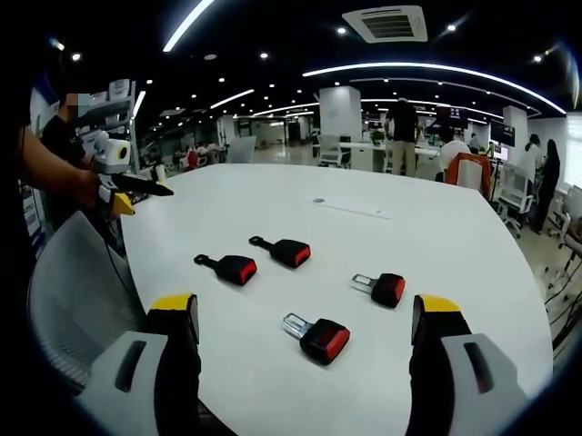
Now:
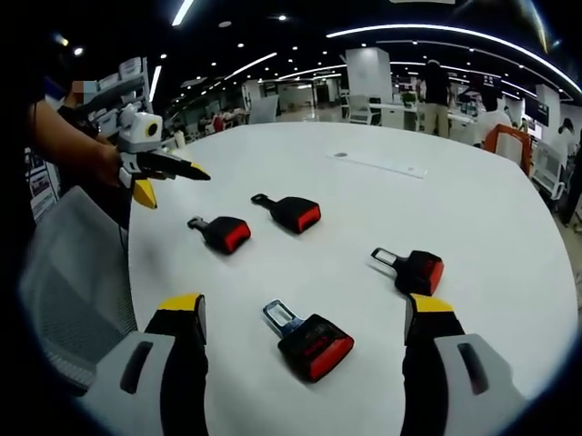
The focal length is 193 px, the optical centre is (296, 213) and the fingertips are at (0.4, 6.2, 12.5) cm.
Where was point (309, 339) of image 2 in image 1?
[320, 333]
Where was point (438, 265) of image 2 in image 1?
[401, 282]
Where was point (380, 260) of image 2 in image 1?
[359, 282]
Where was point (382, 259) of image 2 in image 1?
[360, 281]
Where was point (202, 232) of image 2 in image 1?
[212, 267]
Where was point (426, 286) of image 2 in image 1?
[394, 297]
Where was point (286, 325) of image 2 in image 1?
[301, 329]
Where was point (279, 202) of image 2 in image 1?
[276, 243]
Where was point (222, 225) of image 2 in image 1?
[231, 263]
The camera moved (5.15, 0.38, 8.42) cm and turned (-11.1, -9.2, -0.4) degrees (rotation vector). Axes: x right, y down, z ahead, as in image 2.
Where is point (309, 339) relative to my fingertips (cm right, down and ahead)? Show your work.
Match in image 1: (320, 333)
Lens distortion: too large to triangulate
Depth ≈ 12.7 cm
Right of the camera ≈ 1.0 cm
Down from the camera ≈ 9.9 cm
Offset = (right, down, depth) - fingertips = (1.0, 9.9, 12.7) - (0.4, 6.2, 12.5) = (0.6, 3.7, 0.2) cm
Would closing now pinch that exact spot? no
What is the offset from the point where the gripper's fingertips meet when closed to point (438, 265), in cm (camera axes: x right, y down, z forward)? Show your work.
Match in image 1: (401, 282)
Lens distortion: too large to triangulate
Depth ≈ 15.9 cm
Right of the camera ≈ 15.2 cm
Down from the camera ≈ 5.5 cm
Offset = (right, down, depth) - fingertips = (15.2, 5.5, 15.9) - (0.4, 6.2, 12.5) = (14.8, -0.7, 3.4) cm
Would closing now pinch that exact spot? no
